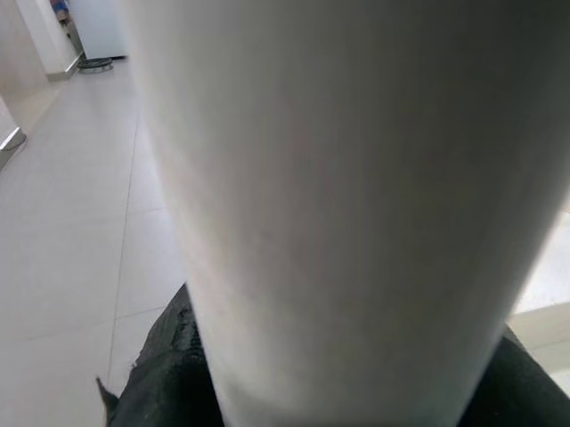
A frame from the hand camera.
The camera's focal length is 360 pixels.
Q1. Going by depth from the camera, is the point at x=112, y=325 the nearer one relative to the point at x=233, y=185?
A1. No

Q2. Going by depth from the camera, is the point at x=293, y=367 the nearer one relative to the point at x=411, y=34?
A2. No

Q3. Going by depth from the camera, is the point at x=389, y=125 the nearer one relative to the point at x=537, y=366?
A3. Yes

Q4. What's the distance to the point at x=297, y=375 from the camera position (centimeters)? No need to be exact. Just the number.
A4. 6

